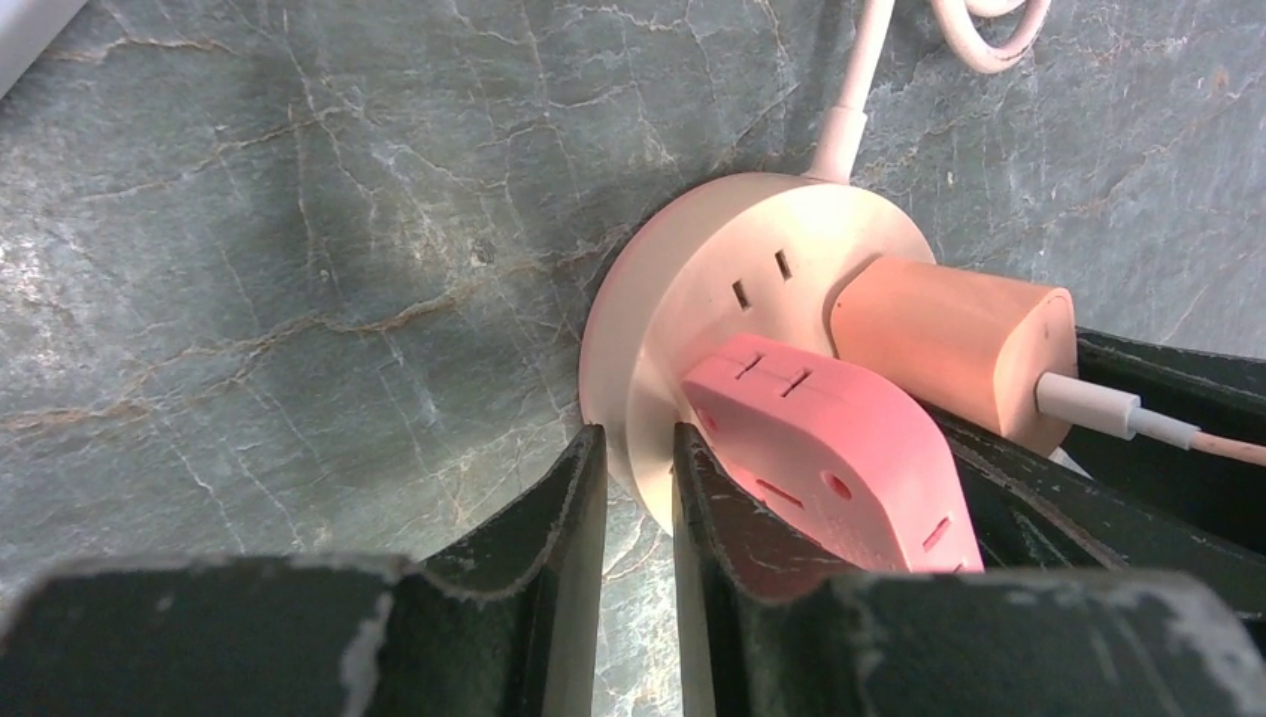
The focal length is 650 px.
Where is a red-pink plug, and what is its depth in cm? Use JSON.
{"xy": [829, 444], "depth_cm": 10.7}
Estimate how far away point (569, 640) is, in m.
0.073
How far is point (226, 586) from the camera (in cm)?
3.4
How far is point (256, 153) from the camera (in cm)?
11.5
